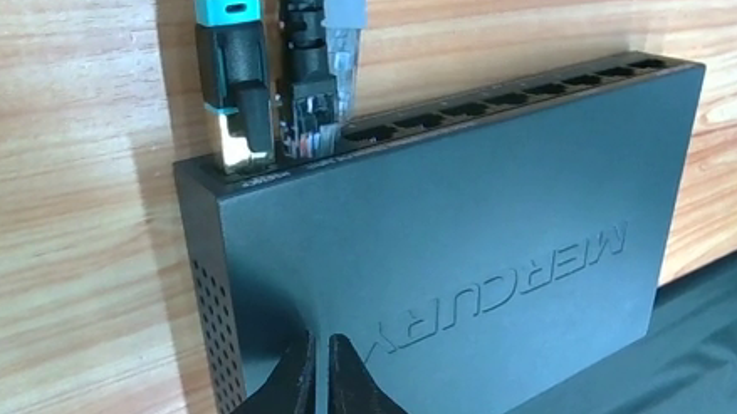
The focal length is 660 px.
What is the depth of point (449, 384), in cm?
18.4
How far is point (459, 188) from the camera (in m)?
0.158
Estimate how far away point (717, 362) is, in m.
0.338
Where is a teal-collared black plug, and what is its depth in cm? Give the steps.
Pixel: (230, 34)
Opposite edges: (202, 84), (267, 78)
Apparent size = sqrt((267 - 202)^2 + (84 - 78)^2) = 65 px
Actual size: about 1.3 cm
Distance from the camera = focal length * actual size / apparent size = 660 * 1.3 / 65 = 13.2 cm
